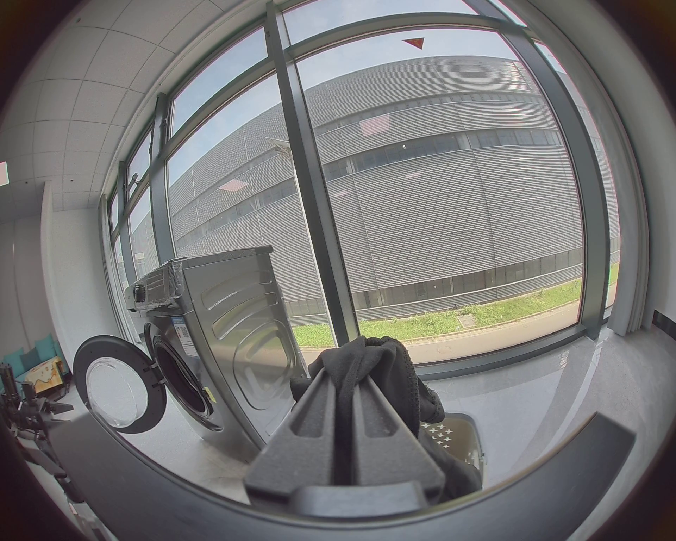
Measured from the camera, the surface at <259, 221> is 1002 millimetres away.
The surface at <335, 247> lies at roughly 837 millimetres from the camera.
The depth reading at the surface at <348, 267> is 907 millimetres.
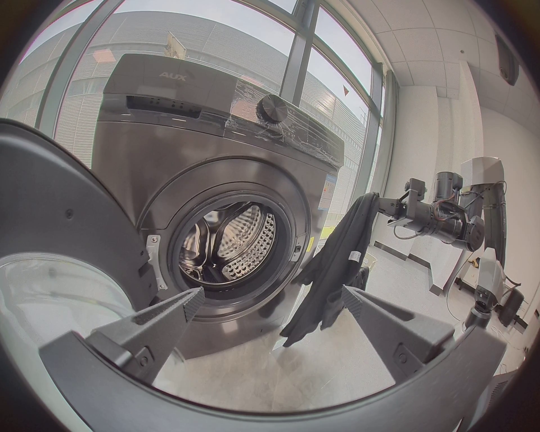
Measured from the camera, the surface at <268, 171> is 308 millimetres away.
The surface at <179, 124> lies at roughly 183 millimetres from the camera.
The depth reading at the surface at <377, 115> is 1598 millimetres.
